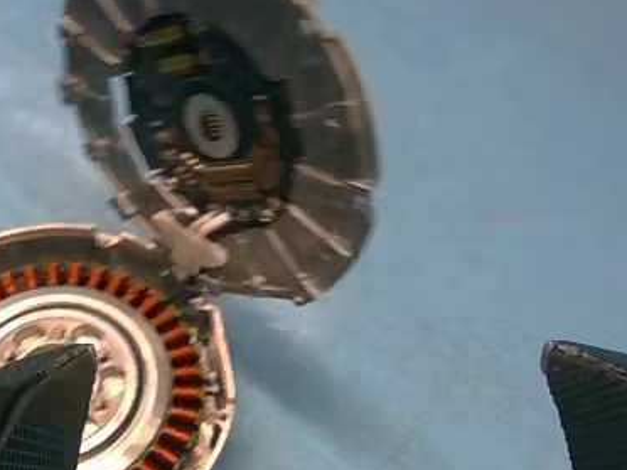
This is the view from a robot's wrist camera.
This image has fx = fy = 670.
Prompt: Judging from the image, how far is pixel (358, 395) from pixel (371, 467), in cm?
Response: Approximately 2.5 centimetres

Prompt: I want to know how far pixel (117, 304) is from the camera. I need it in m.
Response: Approximately 0.188 metres

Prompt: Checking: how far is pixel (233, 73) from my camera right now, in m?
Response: Approximately 0.148 metres

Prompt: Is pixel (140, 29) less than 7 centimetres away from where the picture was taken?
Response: No

